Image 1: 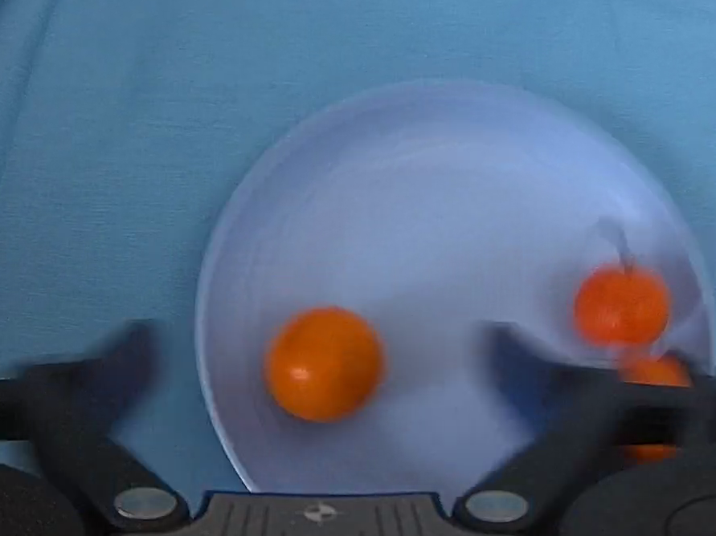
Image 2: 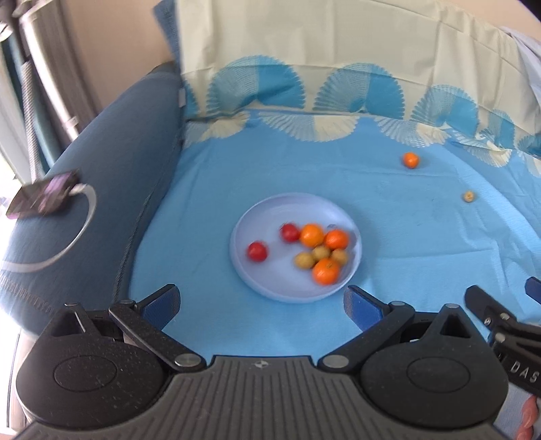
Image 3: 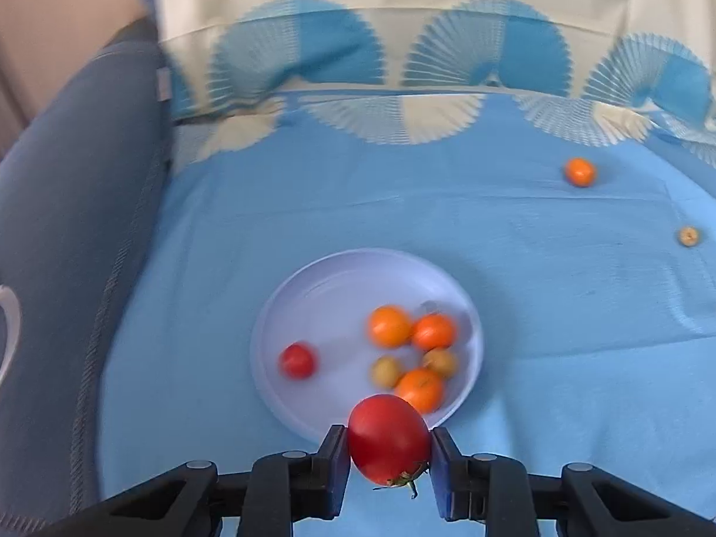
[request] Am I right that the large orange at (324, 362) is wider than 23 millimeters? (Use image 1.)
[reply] yes
